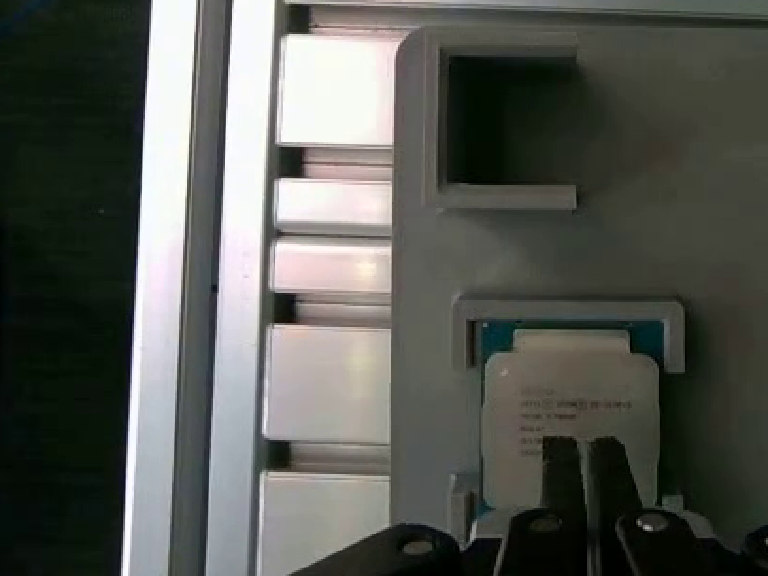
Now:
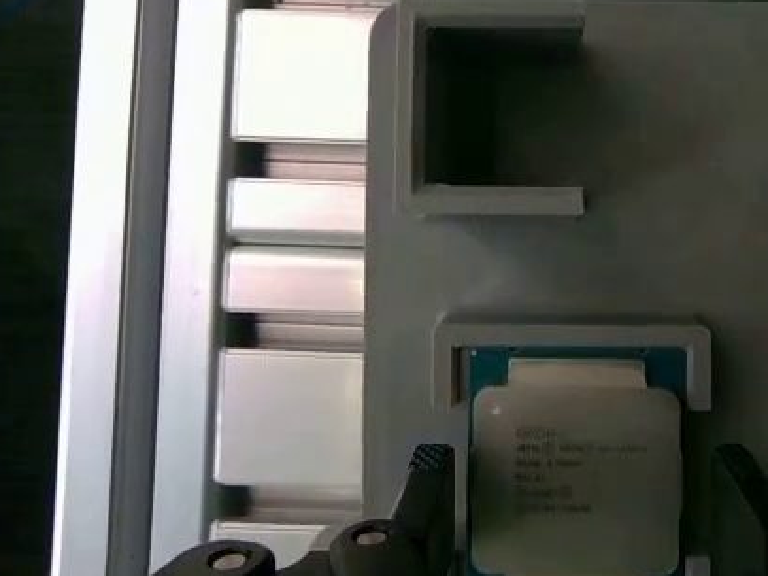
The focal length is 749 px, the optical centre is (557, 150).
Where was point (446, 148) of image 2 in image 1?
[463, 153]
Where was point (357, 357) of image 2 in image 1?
[385, 331]
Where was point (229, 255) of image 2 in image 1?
[275, 244]
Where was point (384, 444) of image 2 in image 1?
[408, 404]
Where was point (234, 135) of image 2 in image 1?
[279, 141]
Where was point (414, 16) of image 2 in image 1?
[438, 45]
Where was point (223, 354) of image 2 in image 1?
[270, 328]
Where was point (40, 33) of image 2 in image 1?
[54, 36]
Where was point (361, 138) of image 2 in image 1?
[388, 144]
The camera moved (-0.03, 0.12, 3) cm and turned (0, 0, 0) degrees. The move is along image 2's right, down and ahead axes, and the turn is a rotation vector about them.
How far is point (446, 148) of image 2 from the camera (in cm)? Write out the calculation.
Match in image 1: (463, 153)
Lens distortion: small
Without the rotation = (463, 153) rotated by (0, 0, 0) degrees = (463, 153)
Disparity in x = 463 - 446 = 17 px
Pixels from centre = 463 - 557 = -94 px
Depth = (focal length * move right - pixels from centre * move ahead) / disparity = (749 * (-0.03) - (-94) * 3) / 17 = (-22.47 - (-282)) / 17 = 259.53 / 17 = 15.3 cm
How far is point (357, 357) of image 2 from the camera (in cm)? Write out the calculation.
Match in image 1: (385, 331)
Lens distortion: small
Without the rotation = (385, 331) rotated by (0, 0, 0) degrees = (385, 331)
Disparity in x = 385 - 357 = 28 px
Pixels from centre = 385 - 557 = -172 px
Depth = (focal length * move right - pixels from centre * move ahead) / disparity = (749 * (-0.03) - (-172) * 3) / 28 = (-22.47 - (-516)) / 28 = 493.53 / 28 = 17.6 cm
